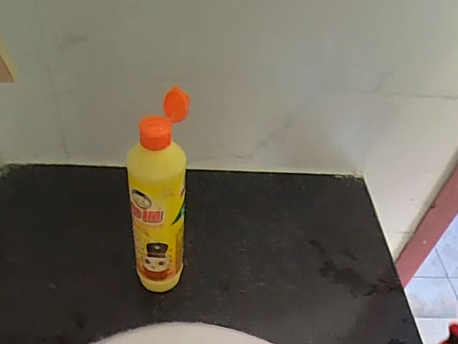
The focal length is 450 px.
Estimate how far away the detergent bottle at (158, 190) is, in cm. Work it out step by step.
Opposite edges: (170, 90), (162, 292)
True size ~ 20.1 cm
Size in the image = sqrt((170 - 162)**2 + (292 - 90)**2) = 202 px
Distance = focal length * true size / size in the image = 450 * 20.1 / 202 = 44.8 cm
